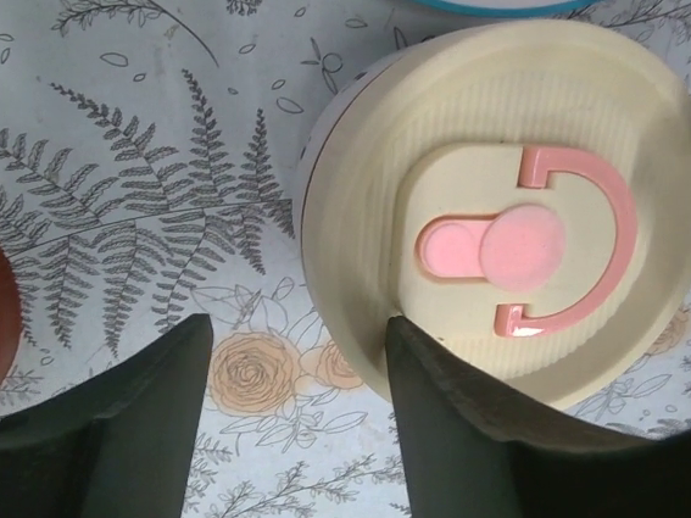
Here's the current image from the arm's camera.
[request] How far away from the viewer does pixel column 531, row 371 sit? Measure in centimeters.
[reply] I'd say 16.4 centimeters.
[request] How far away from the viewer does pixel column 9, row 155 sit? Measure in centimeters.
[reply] I'd say 16.8 centimeters.
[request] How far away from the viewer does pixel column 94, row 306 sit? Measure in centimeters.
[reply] I'd say 19.2 centimeters.
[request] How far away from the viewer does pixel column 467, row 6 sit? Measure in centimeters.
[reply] I'd say 16.7 centimeters.
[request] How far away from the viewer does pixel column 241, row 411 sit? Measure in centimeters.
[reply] I'd say 22.0 centimeters.
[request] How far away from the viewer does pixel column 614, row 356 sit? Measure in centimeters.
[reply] I'd say 16.6 centimeters.
